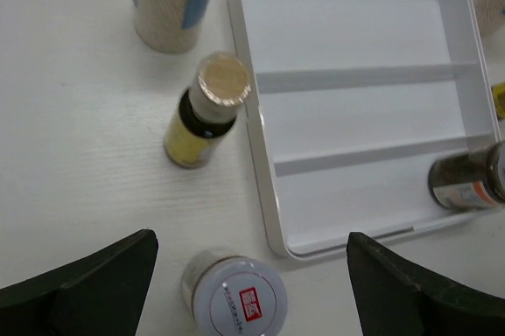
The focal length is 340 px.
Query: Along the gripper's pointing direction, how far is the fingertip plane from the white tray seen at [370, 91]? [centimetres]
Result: About 24.4 centimetres, forward only.
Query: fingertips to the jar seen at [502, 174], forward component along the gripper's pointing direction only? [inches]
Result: 4.9 inches or so.
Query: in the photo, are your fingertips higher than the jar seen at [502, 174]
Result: No.
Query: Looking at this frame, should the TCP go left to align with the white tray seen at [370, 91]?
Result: no
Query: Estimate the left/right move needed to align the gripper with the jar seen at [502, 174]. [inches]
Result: About 8.4 inches to the right.
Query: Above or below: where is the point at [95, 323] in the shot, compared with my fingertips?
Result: The point at [95, 323] appears below the fingertips in the shot.
